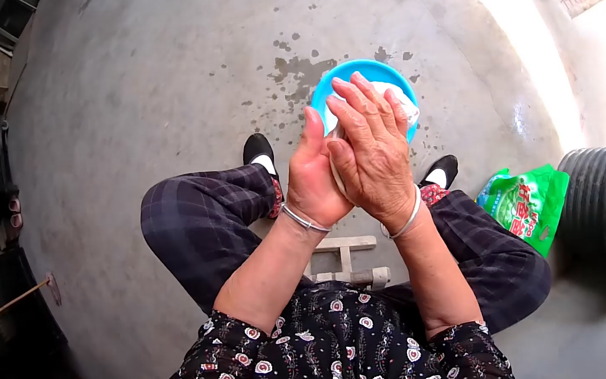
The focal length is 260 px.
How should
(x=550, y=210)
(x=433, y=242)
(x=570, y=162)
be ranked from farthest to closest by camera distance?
(x=570, y=162)
(x=550, y=210)
(x=433, y=242)

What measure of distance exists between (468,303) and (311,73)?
65.6 centimetres

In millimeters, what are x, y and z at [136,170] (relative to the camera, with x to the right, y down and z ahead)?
(-576, -57, 761)

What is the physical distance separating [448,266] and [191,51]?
0.86 m

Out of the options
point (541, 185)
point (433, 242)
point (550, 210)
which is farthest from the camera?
point (541, 185)

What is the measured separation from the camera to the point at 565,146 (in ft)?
2.04

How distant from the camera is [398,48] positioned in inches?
25.48

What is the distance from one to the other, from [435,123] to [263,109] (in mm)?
493

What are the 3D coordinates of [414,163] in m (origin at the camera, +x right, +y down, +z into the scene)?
(0.314, -0.075, 0.691)

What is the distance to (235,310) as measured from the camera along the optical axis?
0.952 feet

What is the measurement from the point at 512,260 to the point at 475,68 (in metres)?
0.64

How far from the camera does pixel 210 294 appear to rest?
323 millimetres

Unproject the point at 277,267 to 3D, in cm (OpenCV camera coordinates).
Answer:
(-3.0, 8.6, 27.9)

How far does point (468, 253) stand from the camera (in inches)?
15.59

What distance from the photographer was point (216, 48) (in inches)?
27.02

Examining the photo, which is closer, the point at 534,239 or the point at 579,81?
the point at 534,239

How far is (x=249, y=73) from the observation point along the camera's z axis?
0.69 meters

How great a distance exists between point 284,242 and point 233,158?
1.634 feet

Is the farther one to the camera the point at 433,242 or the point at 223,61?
the point at 223,61

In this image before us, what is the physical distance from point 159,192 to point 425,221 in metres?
0.31

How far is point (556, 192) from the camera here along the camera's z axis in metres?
0.38

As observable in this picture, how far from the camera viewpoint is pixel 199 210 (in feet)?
0.98

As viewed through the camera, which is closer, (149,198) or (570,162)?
(149,198)
